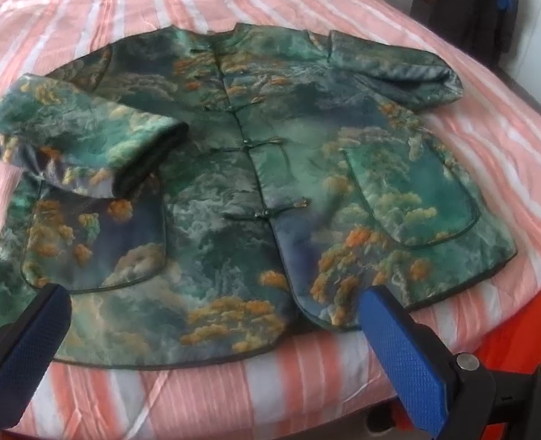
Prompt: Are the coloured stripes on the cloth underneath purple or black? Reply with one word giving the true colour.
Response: Pink

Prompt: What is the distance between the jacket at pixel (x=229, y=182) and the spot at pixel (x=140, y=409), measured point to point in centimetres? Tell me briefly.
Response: Straight line: 23.9 cm.

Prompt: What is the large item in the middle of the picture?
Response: A patterned jacket

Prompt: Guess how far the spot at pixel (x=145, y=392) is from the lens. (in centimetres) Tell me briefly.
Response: Maybe 25.4 cm.

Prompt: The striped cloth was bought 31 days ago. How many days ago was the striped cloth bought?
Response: The striped cloth was bought 31 days ago.

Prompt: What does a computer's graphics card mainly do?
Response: It processes and produces the images that are shown on the screen.

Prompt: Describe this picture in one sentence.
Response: A green patterned jacket with two front pockets is laid out on a pink and white striped cloth, with blue-padded gripper fingers at the lower edges.

